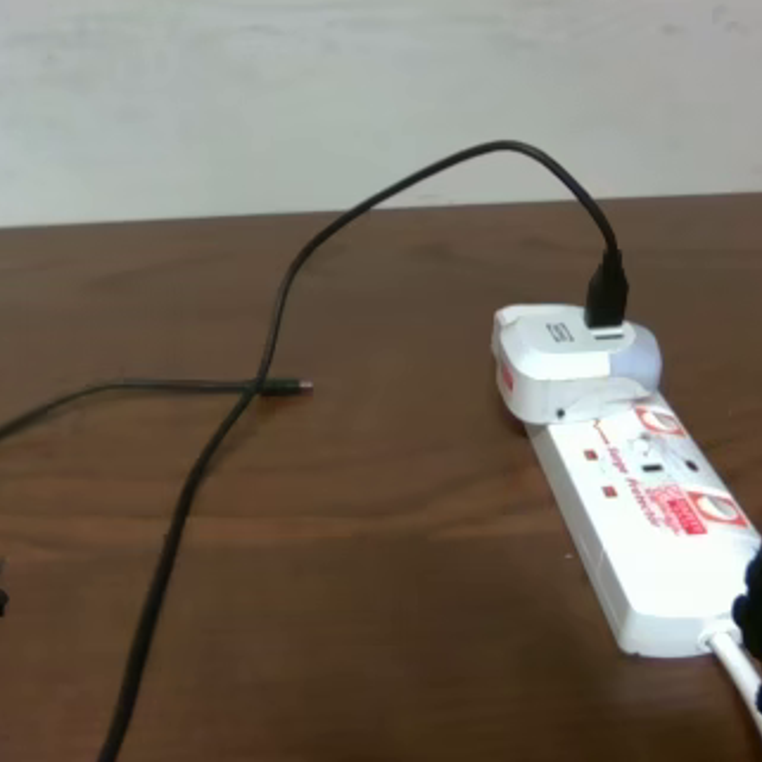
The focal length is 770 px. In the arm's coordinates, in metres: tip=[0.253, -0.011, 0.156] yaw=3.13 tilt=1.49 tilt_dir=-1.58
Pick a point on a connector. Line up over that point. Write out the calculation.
Connector: pixel (606, 286)
Where the gripper would land: below the image
Error right in the image ≈ 0.111 m
Error up in the image ≈ 0.244 m
Image right, in the arm's axes = (cos(yaw), sin(yaw)) = (cos(3.13), sin(3.13)) = (-1.000, 0.012)
Image up, in the arm's axes = (-sin(yaw), cos(yaw)) = (-0.012, -1.000)
Move = error right * image right + error up * image up = 0.111 * (-1.000, 0.012) + 0.244 * (-0.012, -1.000) = (-0.114, -0.243) m
Target = tip + move = (0.253, -0.011) + (-0.114, -0.243) = (0.139, -0.254) m
Distance to move = sqrt((-0.114)^2 + (-0.243)^2) = 0.268 m
Lined up already (within 0.02 m)? 0.268 >= 0.02, so no
